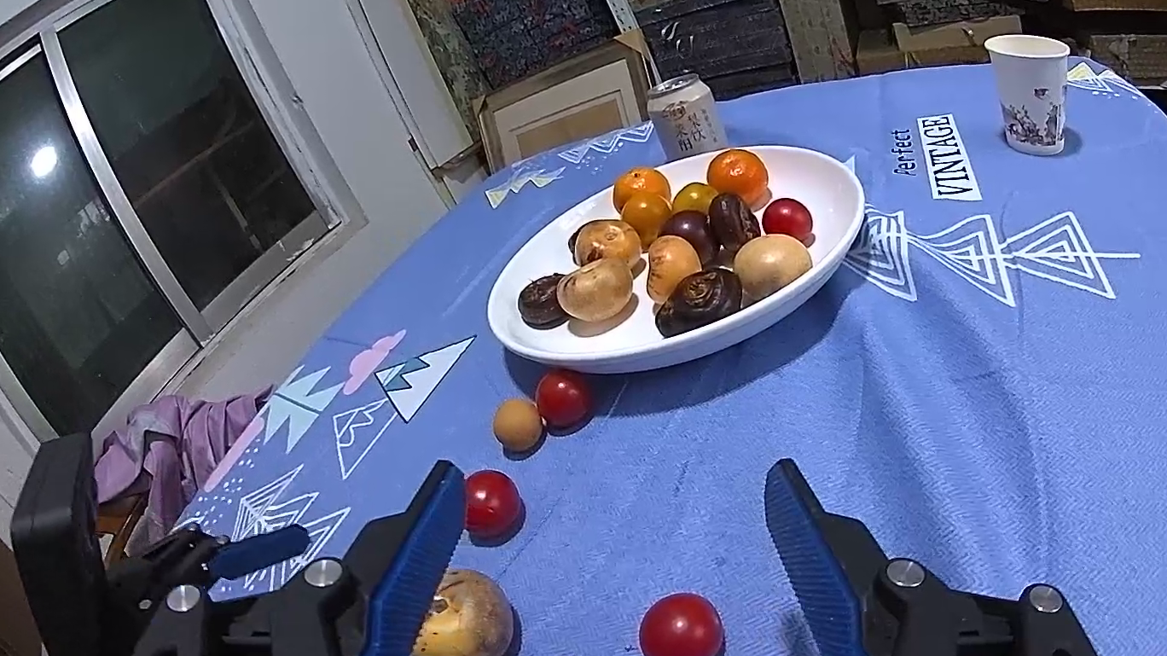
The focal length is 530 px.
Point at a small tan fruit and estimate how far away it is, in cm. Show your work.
Position in the image: (517, 423)
Opposite edges: (505, 400), (531, 452)
Size in the image = sqrt((531 - 505)**2 + (452 - 400)**2) = 58 px
Real size ~ 3.2 cm
Distance from the camera = focal length * real size / size in the image = 530 * 3.2 / 58 = 29.2 cm
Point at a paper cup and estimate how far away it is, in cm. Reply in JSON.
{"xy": [1030, 106], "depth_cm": 27.3}
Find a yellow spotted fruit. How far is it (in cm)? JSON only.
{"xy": [466, 622], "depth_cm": 16.8}
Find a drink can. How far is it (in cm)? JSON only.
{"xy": [688, 116], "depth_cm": 46.2}
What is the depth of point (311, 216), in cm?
137.8
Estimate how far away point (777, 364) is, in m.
0.253
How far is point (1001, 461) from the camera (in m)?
0.156
